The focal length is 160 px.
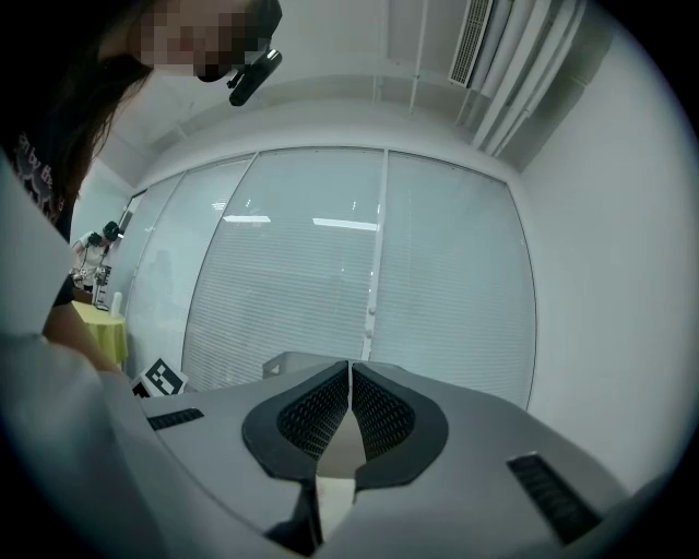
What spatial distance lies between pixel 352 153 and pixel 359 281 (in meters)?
1.05

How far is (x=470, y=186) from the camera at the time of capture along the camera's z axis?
1047 mm

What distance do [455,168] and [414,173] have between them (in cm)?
44.5

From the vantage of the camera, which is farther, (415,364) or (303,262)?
(303,262)

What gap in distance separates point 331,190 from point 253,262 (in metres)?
0.66

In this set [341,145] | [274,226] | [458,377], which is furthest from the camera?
[341,145]

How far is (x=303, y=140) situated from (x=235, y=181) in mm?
694

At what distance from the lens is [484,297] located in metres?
0.78

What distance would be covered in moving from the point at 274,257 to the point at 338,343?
0.57 metres

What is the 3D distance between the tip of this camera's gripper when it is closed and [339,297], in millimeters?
689

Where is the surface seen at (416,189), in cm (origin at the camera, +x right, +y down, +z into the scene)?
(44.7, -60.2, 100.6)

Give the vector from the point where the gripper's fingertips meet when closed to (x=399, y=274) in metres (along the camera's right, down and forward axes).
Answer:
(0.253, -0.068, 0.717)

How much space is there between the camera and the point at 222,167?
114.1 cm

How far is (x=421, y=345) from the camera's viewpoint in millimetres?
715

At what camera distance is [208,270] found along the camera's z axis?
838mm

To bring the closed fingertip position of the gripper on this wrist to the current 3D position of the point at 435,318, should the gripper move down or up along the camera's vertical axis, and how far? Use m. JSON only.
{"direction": "down", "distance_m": 0.149}

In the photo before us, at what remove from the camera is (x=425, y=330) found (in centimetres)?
73.7

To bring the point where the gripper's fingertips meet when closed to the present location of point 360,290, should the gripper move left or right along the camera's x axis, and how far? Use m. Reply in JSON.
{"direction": "right", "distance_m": 0.055}

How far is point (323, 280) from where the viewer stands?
0.82 meters

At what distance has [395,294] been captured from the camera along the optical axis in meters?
0.79

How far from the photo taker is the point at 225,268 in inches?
33.12

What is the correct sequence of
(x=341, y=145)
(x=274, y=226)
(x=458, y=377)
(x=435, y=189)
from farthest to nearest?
1. (x=341, y=145)
2. (x=435, y=189)
3. (x=274, y=226)
4. (x=458, y=377)

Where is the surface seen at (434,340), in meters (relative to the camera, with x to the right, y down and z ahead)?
(0.402, 0.304, 0.722)

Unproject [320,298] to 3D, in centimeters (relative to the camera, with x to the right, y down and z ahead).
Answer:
(-14.9, 10.3, 79.1)

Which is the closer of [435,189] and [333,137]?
[435,189]

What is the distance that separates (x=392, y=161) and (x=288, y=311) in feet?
4.19

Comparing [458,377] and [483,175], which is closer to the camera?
[458,377]
